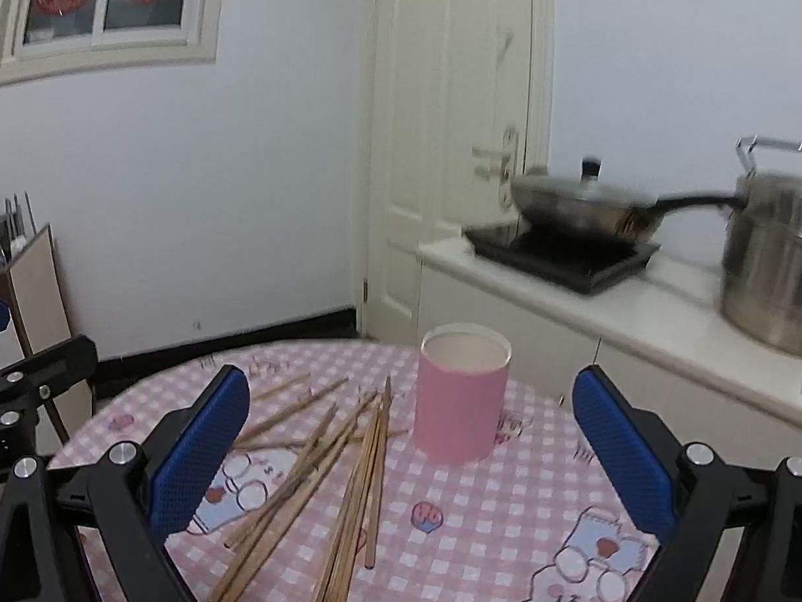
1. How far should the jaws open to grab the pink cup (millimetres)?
78 mm
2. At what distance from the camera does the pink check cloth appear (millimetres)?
237 mm
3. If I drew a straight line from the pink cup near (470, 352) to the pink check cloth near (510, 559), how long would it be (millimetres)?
201 mm
